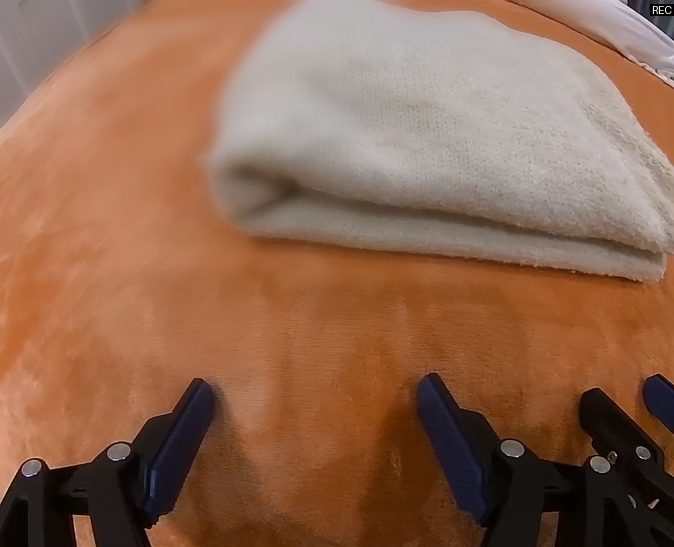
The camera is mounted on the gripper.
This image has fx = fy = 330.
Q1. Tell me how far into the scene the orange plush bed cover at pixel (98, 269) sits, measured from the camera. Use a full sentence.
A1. Seen from the camera, the orange plush bed cover at pixel (98, 269) lies at a depth of 133 millimetres.

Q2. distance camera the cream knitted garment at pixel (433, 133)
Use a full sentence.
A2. The depth of the cream knitted garment at pixel (433, 133) is 107 millimetres.

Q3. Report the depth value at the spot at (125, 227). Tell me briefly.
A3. The spot at (125, 227) sits 147 millimetres from the camera.

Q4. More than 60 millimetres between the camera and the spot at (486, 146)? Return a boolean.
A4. true

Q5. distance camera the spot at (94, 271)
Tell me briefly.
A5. The spot at (94, 271) is at a depth of 132 millimetres.

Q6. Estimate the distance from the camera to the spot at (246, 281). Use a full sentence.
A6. The spot at (246, 281) has a depth from the camera of 132 millimetres.

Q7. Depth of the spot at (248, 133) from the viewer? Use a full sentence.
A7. The distance from the camera to the spot at (248, 133) comes out to 98 millimetres.

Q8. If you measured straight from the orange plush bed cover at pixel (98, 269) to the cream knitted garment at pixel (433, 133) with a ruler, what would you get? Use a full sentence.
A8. A string stretched from the orange plush bed cover at pixel (98, 269) to the cream knitted garment at pixel (433, 133) would measure 157 millimetres.

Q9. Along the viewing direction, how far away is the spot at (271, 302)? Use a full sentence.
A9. Measured from the camera, the spot at (271, 302) is 127 millimetres away.

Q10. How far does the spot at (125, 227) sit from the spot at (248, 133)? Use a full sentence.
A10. Measured point to point, the spot at (248, 133) and the spot at (125, 227) are 96 millimetres apart.

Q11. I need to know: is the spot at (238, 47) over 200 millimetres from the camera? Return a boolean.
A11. true

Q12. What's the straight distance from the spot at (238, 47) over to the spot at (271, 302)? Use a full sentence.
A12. Measured point to point, the spot at (238, 47) and the spot at (271, 302) are 283 millimetres apart.

